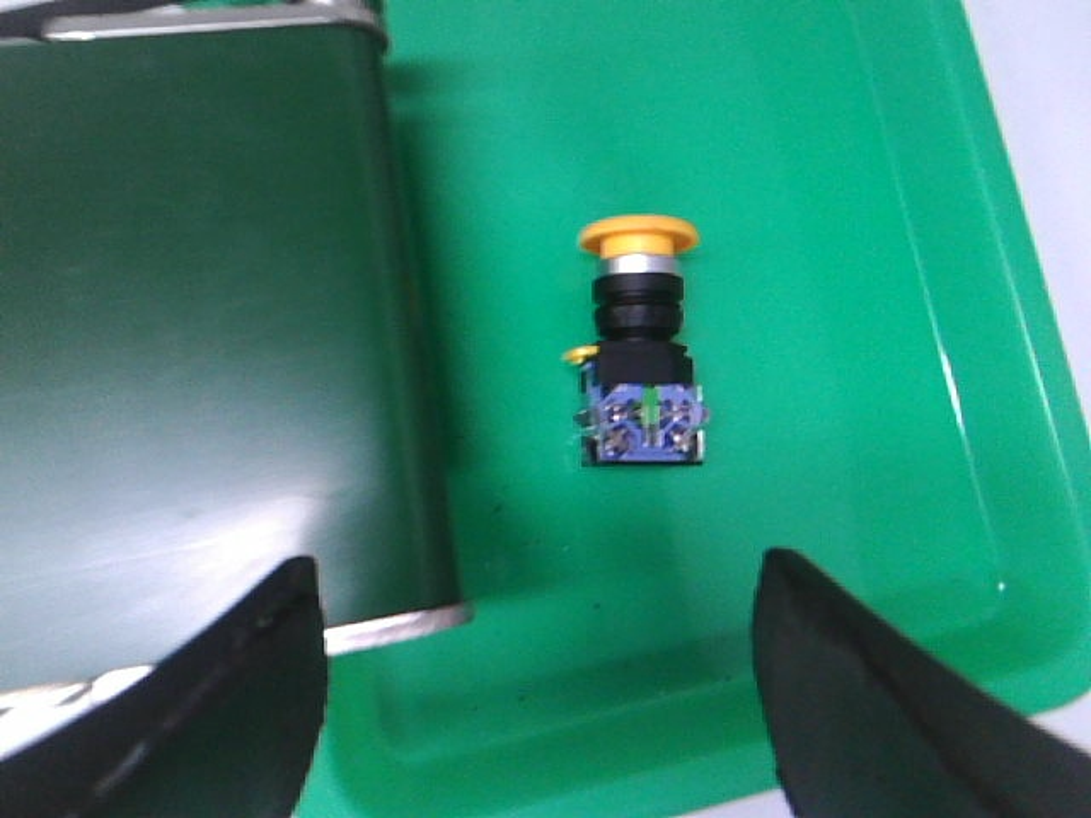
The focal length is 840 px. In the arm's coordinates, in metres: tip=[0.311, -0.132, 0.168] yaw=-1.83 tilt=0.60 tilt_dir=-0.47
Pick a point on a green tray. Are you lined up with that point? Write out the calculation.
Green tray: pixel (899, 438)
Spot straight below the gripper: (490, 601)
Error right in the picture: about 0.148 m
Error up in the picture: about 0.054 m
Picture right, in the arm's axes = (cos(yaw), sin(yaw)) = (cos(-1.83), sin(-1.83)) = (-0.256, -0.967)
Picture up, in the arm's axes = (-sin(yaw), cos(yaw)) = (0.967, -0.256)
Move = error right * picture right + error up * picture up = 0.148 * (-0.256, -0.967) + 0.054 * (0.967, -0.256) = (0.014, -0.157) m
New position = tip + move = (0.311, -0.132) + (0.014, -0.157) = (0.325, -0.289) m
Length of the move = sqrt(0.014^2 + (-0.157)^2) = 0.158 m
Lined up (within 0.02 m)? 0.158 >= 0.02, so no
